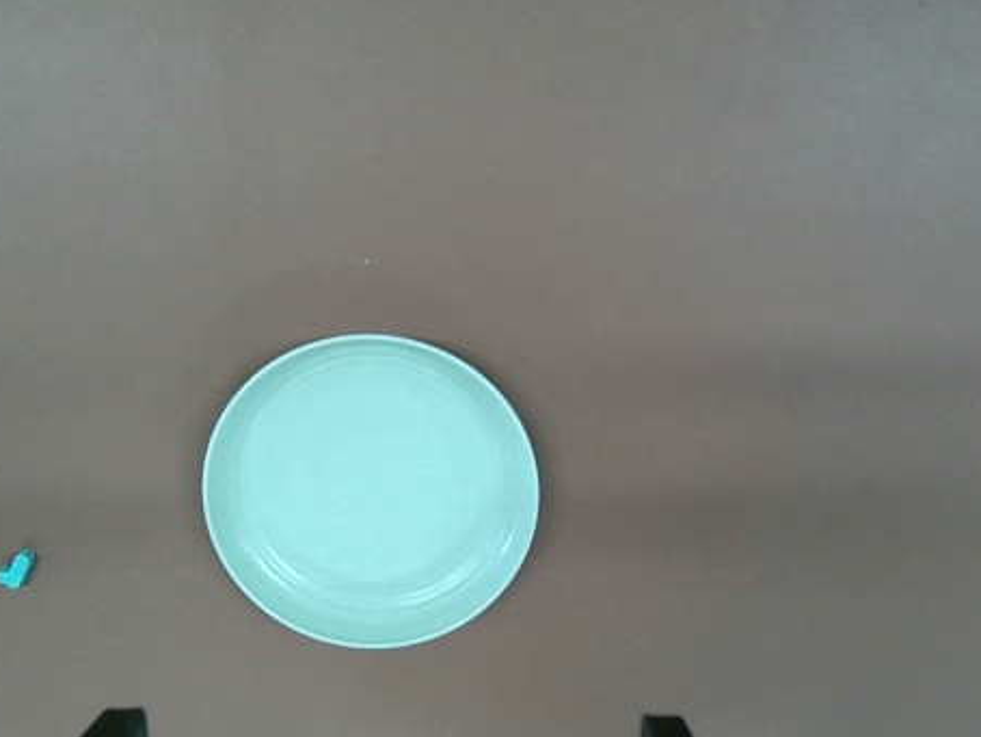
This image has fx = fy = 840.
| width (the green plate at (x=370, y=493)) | 19.9 cm. |
